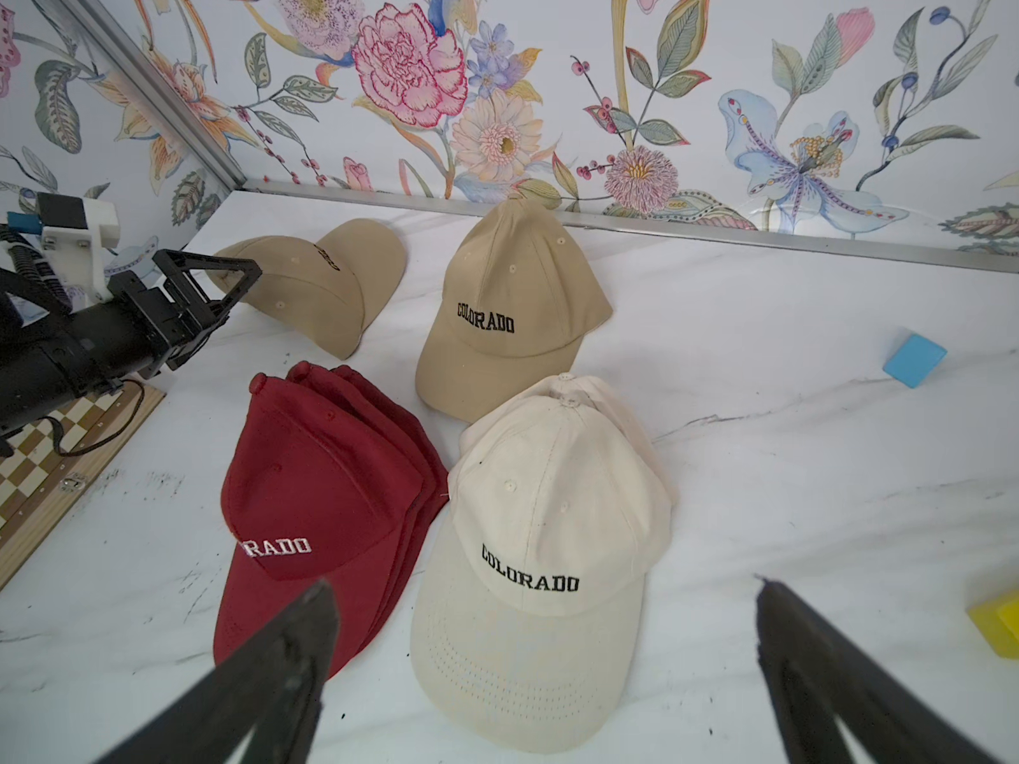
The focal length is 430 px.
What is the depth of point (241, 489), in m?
0.313
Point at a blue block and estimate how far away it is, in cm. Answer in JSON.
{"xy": [921, 354], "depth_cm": 39.0}
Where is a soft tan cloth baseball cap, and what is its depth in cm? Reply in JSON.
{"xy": [552, 539], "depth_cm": 29.5}
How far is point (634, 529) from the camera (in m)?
0.308
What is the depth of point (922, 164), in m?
0.436
